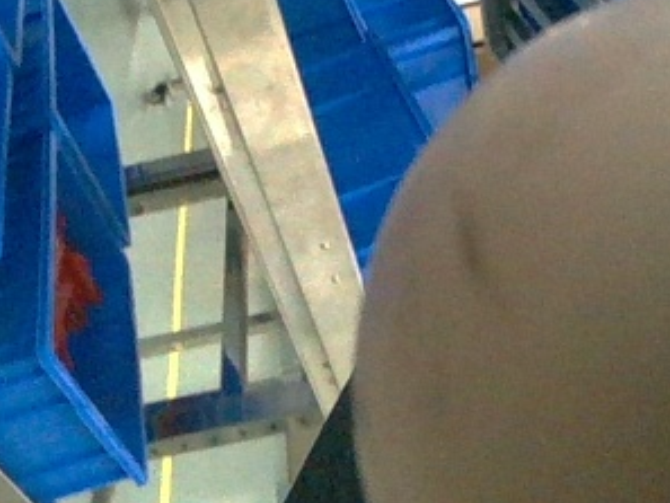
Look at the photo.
Question: i need the depth for the surface at (635, 244)
Report lengths in inches. Just the number.
Answer: 2.5

Question: Is the surface at (441, 463) more distant from the camera than 6.5 in?
Answer: no

Question: What depth would a depth sensor at the camera report for the surface at (659, 201), in inches? Just the number.
Answer: 2.5

Question: distance from camera to the surface at (594, 206), in inches? Just the number.
Answer: 2.6

Question: how far away is the surface at (447, 377) from the camera in this shot
Report lengths in inches. Just the number.
Answer: 2.8

Question: camera to the surface at (551, 449) distance pls
Report lengths in inches. Just the number.
Answer: 2.6

Question: distance from camera to the surface at (668, 312), in inches? Just the number.
Answer: 2.4

Question: What's the spatial distance between the surface at (447, 377) and the surface at (441, 463), in inches? Just the number.
Answer: 0.3

